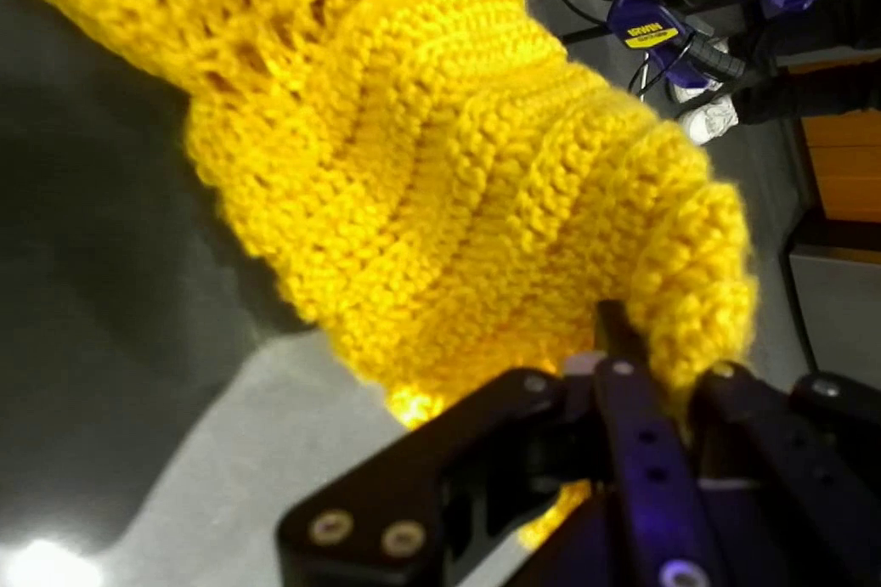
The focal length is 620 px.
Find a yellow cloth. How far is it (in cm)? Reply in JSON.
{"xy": [464, 194], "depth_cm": 16.8}
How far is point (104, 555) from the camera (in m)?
0.193
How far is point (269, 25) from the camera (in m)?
0.172
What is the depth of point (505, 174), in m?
0.163
